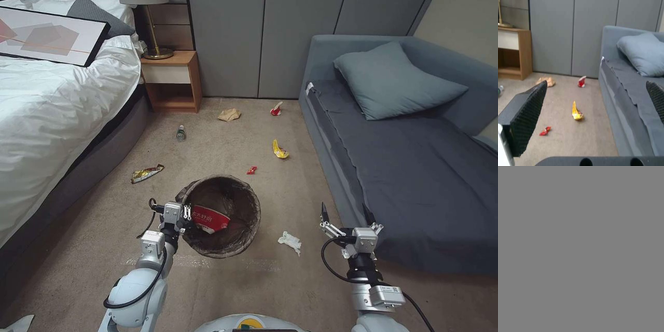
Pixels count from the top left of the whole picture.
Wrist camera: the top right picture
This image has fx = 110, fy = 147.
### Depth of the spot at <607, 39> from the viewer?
4.5 feet.

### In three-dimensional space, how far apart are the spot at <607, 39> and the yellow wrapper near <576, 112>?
2.7 feet.

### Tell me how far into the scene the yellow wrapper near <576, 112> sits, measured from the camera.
3.0 feet.

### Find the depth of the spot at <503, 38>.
4.1 feet.

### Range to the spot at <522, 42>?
4.3 feet.

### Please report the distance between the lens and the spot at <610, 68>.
2.9 feet.

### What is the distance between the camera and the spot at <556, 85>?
4.5 feet.

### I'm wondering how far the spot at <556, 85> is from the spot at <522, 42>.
1.7 feet.

